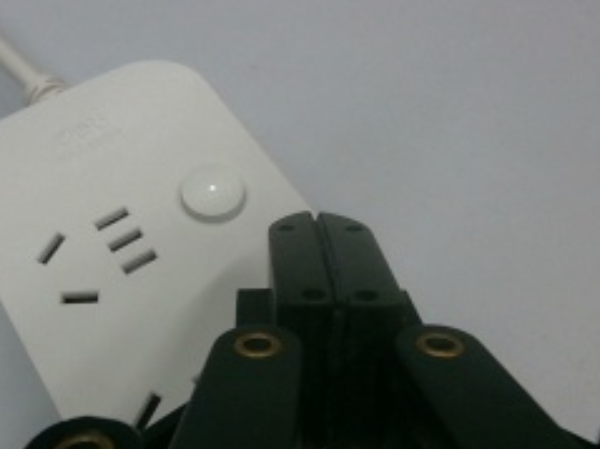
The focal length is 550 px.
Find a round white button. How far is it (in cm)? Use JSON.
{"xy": [212, 194], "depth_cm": 12.4}
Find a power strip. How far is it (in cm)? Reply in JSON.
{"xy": [109, 287], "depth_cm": 11.5}
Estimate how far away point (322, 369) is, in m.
0.084
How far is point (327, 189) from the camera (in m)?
0.165
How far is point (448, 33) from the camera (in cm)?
19.7
